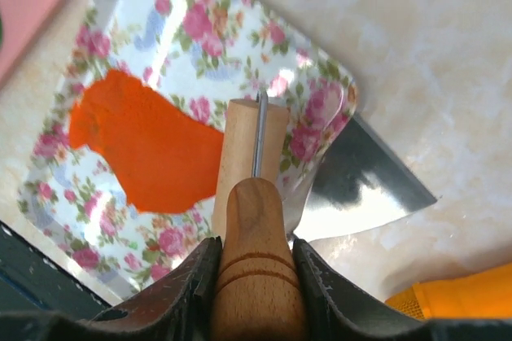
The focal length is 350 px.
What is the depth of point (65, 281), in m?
0.390
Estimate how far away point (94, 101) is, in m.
0.308
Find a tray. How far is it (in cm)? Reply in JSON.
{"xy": [207, 49], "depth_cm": 26.8}
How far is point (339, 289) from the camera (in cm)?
9.1
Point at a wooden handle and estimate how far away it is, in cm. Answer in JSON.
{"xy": [258, 321], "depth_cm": 9.3}
